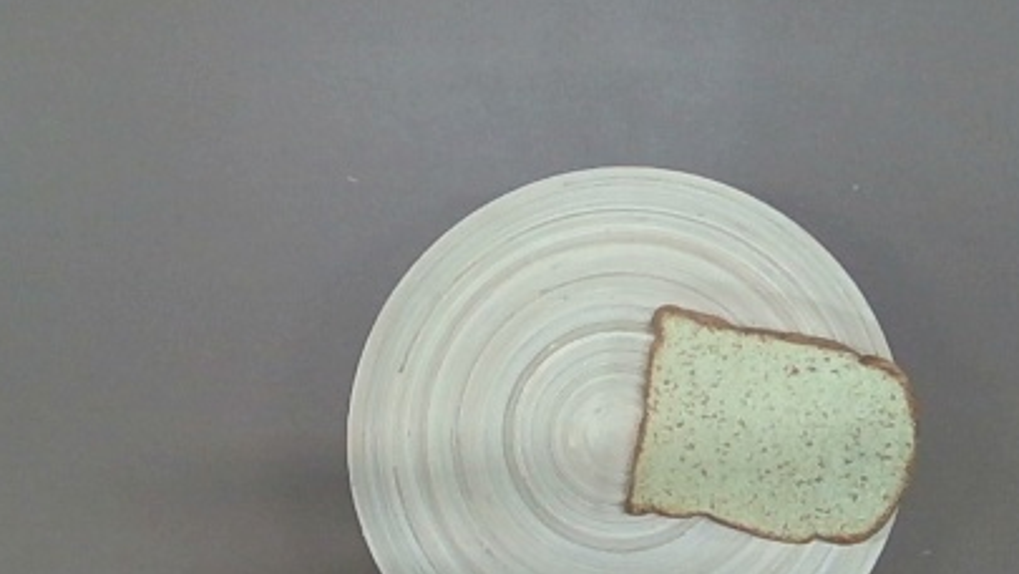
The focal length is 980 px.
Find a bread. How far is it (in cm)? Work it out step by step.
Pixel: (781, 436)
Endpoints: (644, 408), (911, 459)
Size in the image = √((911 − 644)² + (459 − 408)²) = 272 px
True size ≈ 13.8 cm
Distance from the camera = focal length × true size ÷ size in the image = 980 × 13.8 ÷ 272 = 49.7 cm
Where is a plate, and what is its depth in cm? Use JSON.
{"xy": [496, 404], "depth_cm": 54.8}
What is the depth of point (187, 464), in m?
0.572
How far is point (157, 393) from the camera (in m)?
0.568
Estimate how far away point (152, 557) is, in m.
0.579
